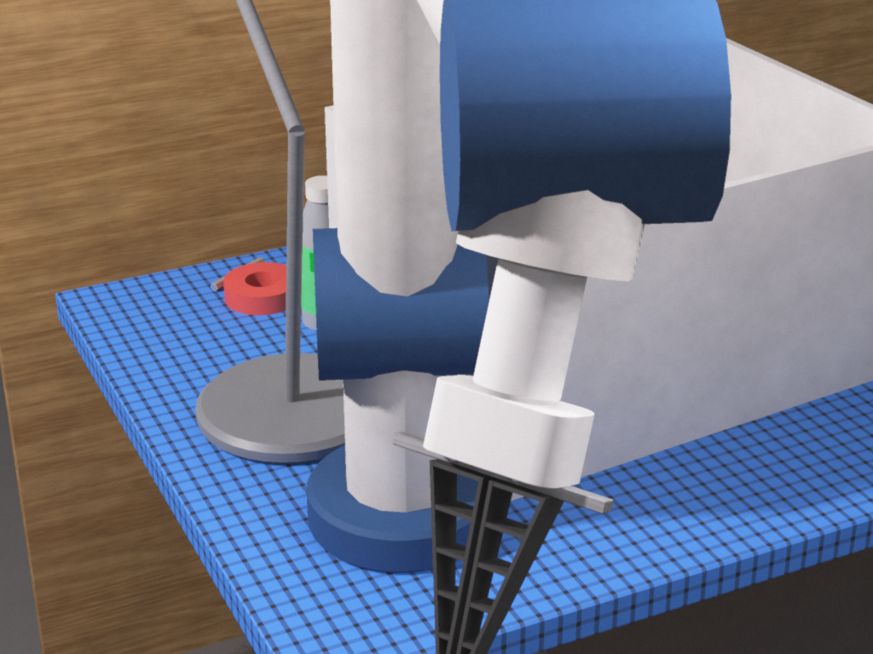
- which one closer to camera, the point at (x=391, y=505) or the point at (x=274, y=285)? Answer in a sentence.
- The closer one is the point at (x=391, y=505).
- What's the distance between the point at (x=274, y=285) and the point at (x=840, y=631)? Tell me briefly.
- Straight line: 1.1 m.
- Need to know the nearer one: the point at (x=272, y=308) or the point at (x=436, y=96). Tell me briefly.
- Should be the point at (x=436, y=96).
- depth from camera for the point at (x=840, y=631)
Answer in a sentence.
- The depth is 2.3 m.
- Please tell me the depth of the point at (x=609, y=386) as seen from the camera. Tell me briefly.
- 1.3 m.
